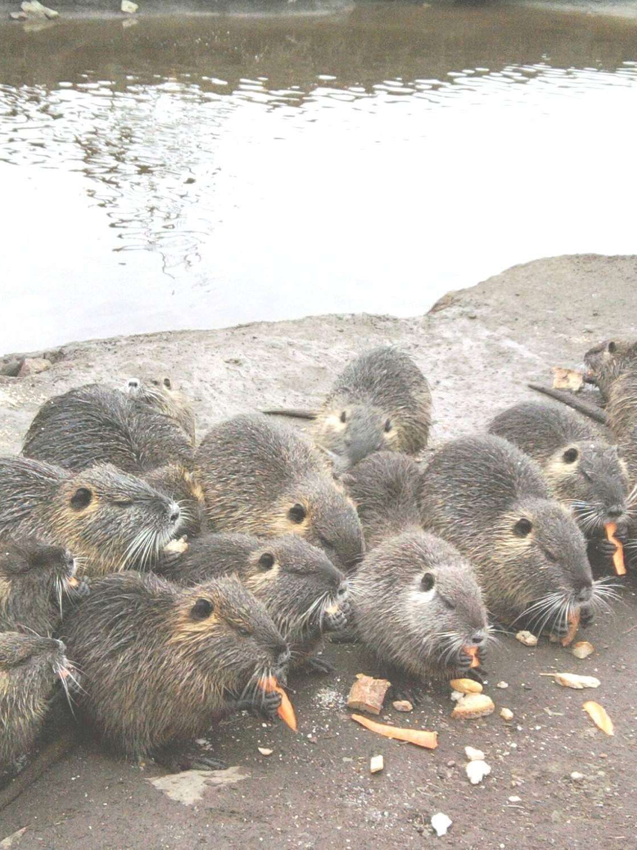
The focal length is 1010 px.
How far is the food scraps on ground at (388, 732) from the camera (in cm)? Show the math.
Opposite edges: (351, 718), (438, 739)
Actual span ≈ 28.4 cm
Apparent span = sqrt((438 - 351)^2 + (739 - 718)^2) = 89 px
Distance from the camera = focal length * actual span / apparent span = 1010 * 28.4 / 89 = 322.3 cm
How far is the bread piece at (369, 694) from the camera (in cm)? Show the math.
Opposite edges: (373, 677), (362, 711)
Actual span ≈ 12.0 cm
Apparent span = sqrt((373 - 362)^2 + (711 - 677)^2) = 36 px
Distance from the camera = focal length * actual span / apparent span = 1010 * 12.0 / 36 = 336.7 cm
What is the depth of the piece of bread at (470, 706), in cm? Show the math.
Opposite edges: (452, 710), (494, 709)
Actual span ≈ 14.1 cm
Apparent span = sqrt((494 - 452)^2 + (710 - 709)^2) = 42 px
Distance from the camera = focal length * actual span / apparent span = 1010 * 14.1 / 42 = 339.1 cm
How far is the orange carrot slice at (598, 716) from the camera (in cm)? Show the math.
Opposite edges: (587, 701), (613, 735)
Actual span ≈ 14.4 cm
Apparent span = sqrt((613 - 587)^2 + (735 - 701)^2) = 43 px
Distance from the camera = focal length * actual span / apparent span = 1010 * 14.4 / 43 = 338.2 cm
